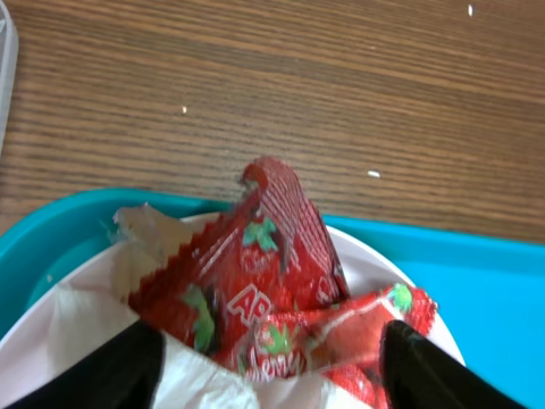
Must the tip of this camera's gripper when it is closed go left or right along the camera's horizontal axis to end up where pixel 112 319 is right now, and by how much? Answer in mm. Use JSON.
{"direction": "left", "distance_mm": 51}

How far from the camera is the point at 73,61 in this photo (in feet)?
0.52

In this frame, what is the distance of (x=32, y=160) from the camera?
147mm

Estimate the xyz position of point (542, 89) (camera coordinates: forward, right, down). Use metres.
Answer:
(0.226, 0.168, -0.072)

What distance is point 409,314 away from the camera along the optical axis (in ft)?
0.47

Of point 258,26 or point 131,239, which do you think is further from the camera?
point 258,26

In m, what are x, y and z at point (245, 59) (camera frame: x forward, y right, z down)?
(0.179, -0.013, -0.070)

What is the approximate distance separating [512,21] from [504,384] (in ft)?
0.70

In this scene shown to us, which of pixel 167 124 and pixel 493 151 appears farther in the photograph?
pixel 493 151

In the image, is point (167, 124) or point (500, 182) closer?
point (167, 124)

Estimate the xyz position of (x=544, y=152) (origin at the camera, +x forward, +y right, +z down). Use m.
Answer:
(0.216, 0.162, -0.031)

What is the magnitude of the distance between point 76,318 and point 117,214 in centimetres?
3.7

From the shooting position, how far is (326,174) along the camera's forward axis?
0.583 ft

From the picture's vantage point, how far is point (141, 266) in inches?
4.71

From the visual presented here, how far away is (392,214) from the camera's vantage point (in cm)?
18.2

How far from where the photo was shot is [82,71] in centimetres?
15.8

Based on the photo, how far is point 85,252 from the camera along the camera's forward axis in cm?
14.3

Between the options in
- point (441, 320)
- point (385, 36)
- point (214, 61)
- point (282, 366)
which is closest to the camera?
point (282, 366)

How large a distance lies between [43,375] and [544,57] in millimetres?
310

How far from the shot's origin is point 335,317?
0.12 meters

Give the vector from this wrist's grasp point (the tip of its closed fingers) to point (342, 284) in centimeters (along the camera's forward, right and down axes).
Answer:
(3.4, 2.5, -0.6)

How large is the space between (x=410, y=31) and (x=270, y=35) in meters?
0.08

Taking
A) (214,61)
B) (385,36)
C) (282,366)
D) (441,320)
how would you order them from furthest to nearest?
(385,36), (214,61), (441,320), (282,366)

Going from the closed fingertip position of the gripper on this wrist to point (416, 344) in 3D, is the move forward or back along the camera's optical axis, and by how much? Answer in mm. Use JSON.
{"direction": "back", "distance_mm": 18}

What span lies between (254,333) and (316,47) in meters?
0.15

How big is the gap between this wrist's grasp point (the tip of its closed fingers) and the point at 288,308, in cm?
1.8

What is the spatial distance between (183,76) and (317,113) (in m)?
0.07
